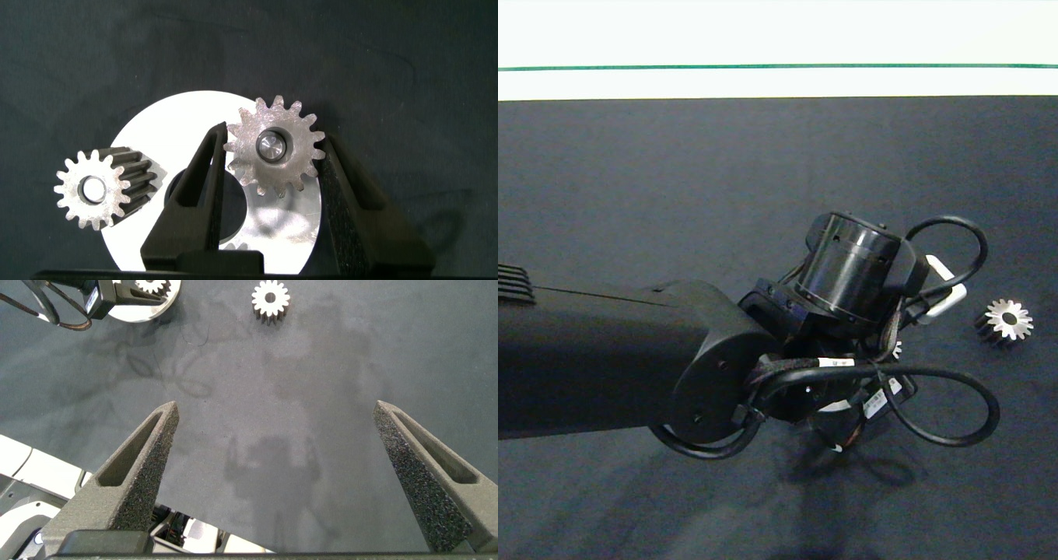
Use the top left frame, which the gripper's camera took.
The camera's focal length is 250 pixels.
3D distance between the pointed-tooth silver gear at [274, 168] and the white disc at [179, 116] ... 2.9 inches
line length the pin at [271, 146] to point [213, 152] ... 1.0 inches
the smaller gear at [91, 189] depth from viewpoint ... 5.0 inches
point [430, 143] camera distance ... 6.0 inches
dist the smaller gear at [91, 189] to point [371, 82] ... 6.6 inches
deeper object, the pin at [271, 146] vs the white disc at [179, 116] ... the white disc
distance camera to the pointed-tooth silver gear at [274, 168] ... 4.0 inches
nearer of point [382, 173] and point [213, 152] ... point [213, 152]
